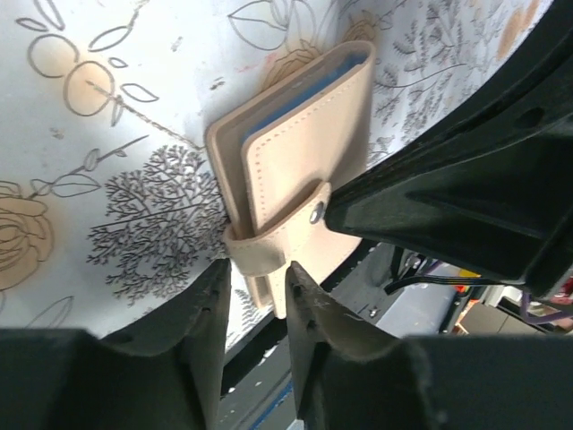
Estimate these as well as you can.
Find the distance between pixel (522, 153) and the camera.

135 mm

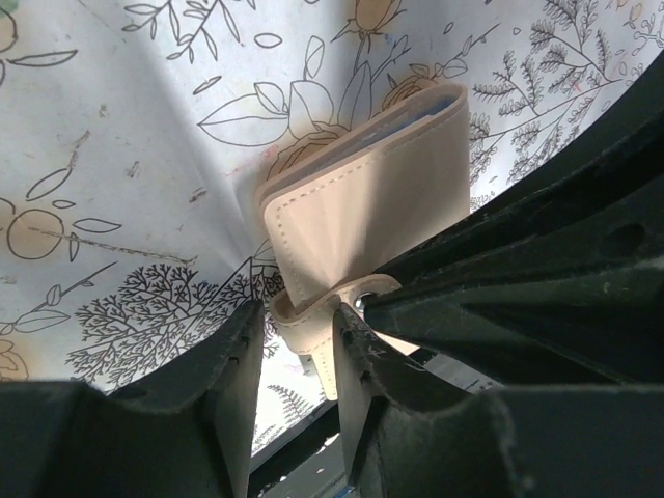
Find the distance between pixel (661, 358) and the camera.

108 mm

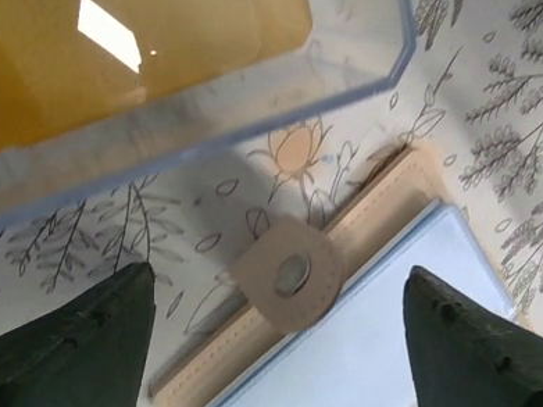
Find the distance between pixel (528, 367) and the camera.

83 mm

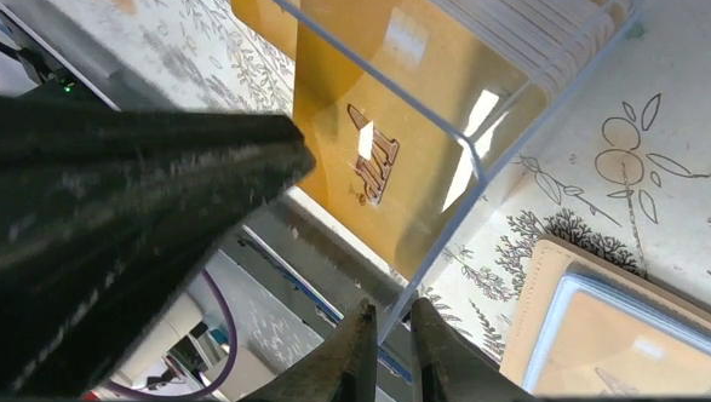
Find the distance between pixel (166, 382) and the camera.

758 mm

